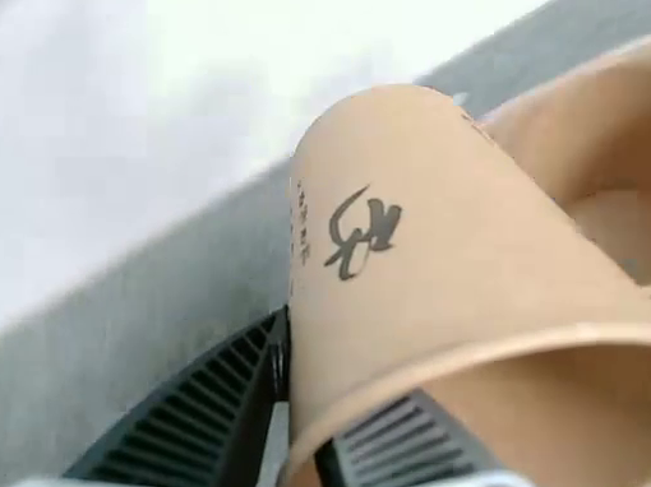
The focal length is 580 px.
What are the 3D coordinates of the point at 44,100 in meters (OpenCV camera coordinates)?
(-0.168, -0.086, 0.340)

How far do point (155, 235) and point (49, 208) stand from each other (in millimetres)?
77

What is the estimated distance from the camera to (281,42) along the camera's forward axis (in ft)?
1.20

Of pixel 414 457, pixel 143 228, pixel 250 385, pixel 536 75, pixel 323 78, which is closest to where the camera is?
pixel 414 457

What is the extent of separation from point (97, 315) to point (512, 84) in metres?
0.34

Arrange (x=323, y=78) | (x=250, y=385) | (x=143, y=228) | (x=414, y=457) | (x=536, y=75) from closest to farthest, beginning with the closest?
(x=414, y=457)
(x=250, y=385)
(x=536, y=75)
(x=323, y=78)
(x=143, y=228)

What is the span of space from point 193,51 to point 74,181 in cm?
13.4

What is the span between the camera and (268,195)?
409 millimetres

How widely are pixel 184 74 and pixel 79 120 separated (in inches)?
2.86

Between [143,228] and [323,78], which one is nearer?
[323,78]

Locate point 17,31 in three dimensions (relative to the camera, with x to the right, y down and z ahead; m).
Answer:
(-0.162, -0.112, 0.299)

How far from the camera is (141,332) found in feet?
1.39

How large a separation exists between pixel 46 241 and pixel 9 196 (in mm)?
59

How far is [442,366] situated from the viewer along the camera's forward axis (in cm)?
9.1

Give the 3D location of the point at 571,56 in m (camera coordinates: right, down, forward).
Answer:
(0.144, -0.110, 0.343)

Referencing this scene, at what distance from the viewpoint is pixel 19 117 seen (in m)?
0.34

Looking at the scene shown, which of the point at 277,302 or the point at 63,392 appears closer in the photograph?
the point at 277,302

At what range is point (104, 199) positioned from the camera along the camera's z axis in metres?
0.43

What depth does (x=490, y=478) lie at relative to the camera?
0.08 m

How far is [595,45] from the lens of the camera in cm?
33.8

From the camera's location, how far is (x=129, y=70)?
0.34m

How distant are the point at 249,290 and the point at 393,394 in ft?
1.00

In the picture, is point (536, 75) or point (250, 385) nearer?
point (250, 385)
